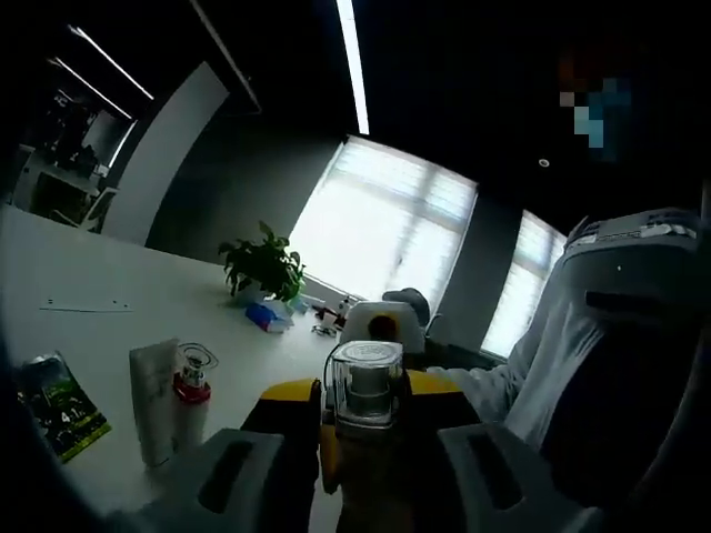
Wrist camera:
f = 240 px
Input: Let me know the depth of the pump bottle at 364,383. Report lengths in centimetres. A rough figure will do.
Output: 9 centimetres.
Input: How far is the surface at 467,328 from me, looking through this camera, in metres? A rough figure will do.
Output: 2.24 metres.
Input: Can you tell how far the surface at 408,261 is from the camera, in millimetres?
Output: 2458 millimetres.
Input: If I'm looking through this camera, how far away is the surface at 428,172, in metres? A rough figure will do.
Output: 2.57 metres.
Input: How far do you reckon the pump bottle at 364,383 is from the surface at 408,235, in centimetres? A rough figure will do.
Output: 249 centimetres.
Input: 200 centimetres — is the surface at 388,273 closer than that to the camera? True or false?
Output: False.
